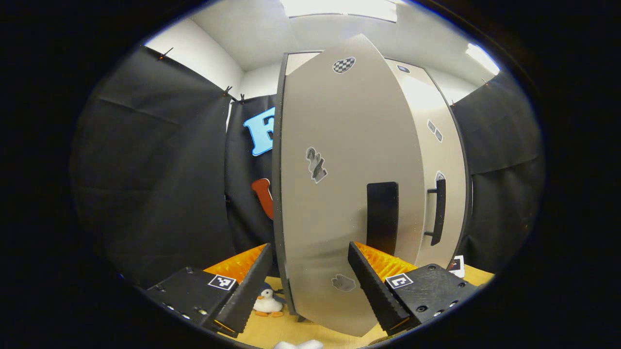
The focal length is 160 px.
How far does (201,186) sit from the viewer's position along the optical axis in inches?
25.19

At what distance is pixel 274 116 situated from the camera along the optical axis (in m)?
0.321

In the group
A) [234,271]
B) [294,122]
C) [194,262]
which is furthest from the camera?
[194,262]

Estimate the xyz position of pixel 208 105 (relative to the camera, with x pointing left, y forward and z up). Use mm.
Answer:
(559, 637, 443)

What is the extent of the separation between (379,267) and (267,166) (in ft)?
2.789

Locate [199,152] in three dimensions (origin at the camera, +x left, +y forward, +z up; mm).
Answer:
(554, 631, 136)

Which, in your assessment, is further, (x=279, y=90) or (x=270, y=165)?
(x=270, y=165)

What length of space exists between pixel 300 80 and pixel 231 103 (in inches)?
32.47

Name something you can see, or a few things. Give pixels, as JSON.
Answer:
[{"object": "small plush penguin", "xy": [268, 303]}, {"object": "black bar handle", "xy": [382, 215]}]

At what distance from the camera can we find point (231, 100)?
2.765 ft

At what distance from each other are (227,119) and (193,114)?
28.8 cm

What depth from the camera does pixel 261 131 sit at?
87.5 cm

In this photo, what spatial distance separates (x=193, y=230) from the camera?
1.814 ft

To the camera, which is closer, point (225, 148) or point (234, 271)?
point (234, 271)

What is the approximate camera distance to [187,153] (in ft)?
1.819

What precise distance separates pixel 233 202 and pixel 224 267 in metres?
0.856

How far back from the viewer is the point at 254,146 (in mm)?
888

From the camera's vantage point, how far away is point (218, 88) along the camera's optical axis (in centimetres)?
67.0
